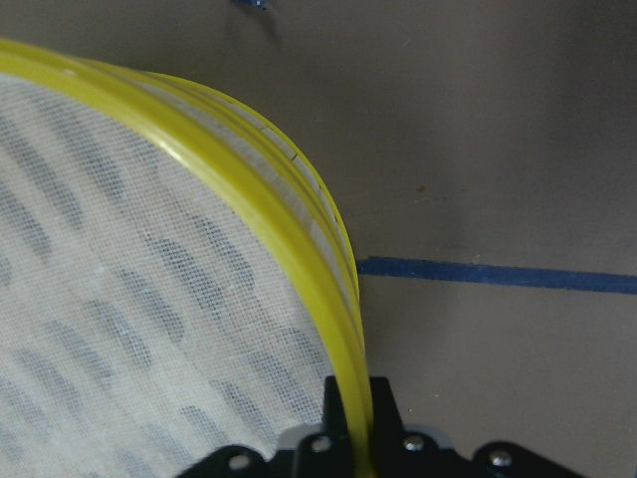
Camera distance of the spot at pixel (593,294)?
(a) 46 cm (b) 24 cm
(b)
How far from the camera would you say the spot at pixel (368,422) is?
(a) 2 cm (b) 3 cm (c) 6 cm (d) 13 cm
(d)
Find the real distance, not the image one, between the spot at pixel (495,450) and the spot at pixel (368,422).
(a) 3 cm (b) 2 cm
(a)
How far does the spot at pixel (104,91) lie from the point of view of this shot?
(a) 2 cm (b) 11 cm (c) 4 cm (d) 6 cm
(b)
Can you tell how far the spot at pixel (358,338) is from the camera?
(a) 8 cm (b) 22 cm (c) 13 cm
(c)
Need depth of the spot at pixel (299,405) from the camera.
(a) 16 cm (b) 7 cm (c) 10 cm
(a)
Which has the lower depth value, the spot at pixel (536,335) or the spot at pixel (495,450)?
(a) the spot at pixel (495,450) (b) the spot at pixel (536,335)
(a)
Report the point-to-point distance between the spot at pixel (358,338) and the spot at pixel (299,405).
(a) 4 cm (b) 8 cm
(a)
